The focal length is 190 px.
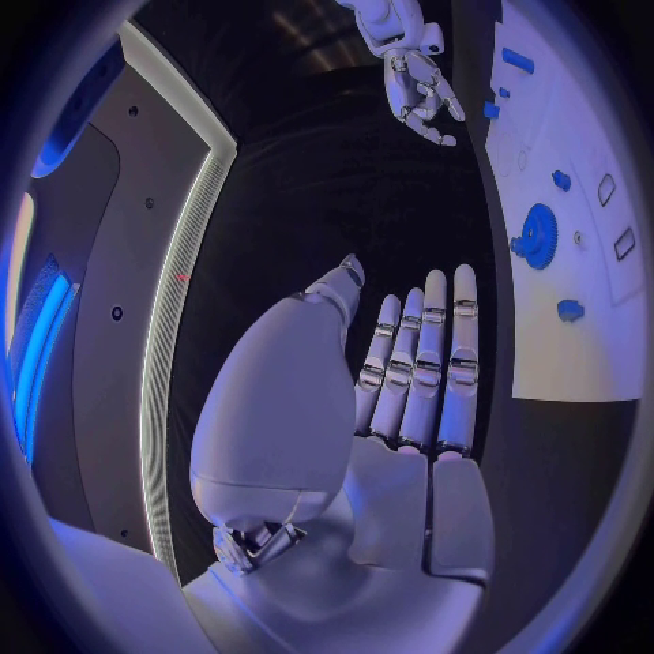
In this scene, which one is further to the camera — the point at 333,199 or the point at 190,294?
the point at 190,294

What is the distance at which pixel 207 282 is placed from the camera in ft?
3.304

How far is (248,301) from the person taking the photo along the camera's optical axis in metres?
0.853

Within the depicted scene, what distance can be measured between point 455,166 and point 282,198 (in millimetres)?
940

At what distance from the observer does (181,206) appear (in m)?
1.021

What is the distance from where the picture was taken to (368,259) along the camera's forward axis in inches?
27.79

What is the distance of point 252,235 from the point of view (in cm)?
94.6

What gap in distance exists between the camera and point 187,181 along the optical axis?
102.6 cm

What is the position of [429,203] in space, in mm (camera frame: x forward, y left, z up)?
(674, -434, 432)

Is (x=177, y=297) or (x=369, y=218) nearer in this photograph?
(x=369, y=218)

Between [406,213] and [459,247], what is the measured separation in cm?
25.0

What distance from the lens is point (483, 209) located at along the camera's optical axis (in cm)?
59.4

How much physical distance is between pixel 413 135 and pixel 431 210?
486 millimetres

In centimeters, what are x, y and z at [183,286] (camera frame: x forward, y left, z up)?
(106.0, 105.8, 23.0)

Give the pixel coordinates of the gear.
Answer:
[538,236]

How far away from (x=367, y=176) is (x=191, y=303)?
1.243 meters

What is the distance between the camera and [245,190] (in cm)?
108.4
